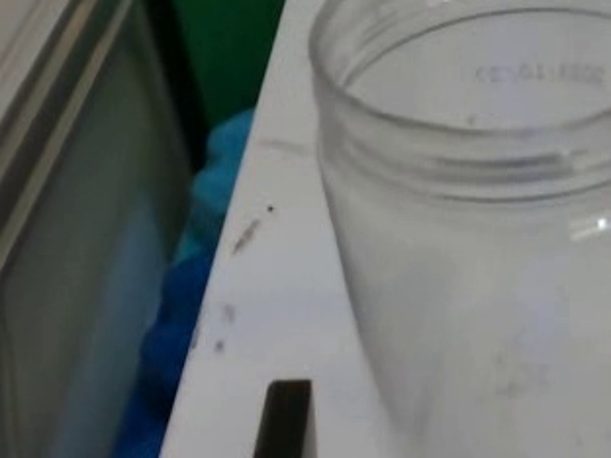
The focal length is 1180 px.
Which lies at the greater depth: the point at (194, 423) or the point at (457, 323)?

The point at (194, 423), it's more distant.

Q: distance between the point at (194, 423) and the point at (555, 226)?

Around 8.9 in.

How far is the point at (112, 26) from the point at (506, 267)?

About 21.8 in apart.

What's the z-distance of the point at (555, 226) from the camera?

It's about 6.4 in away.

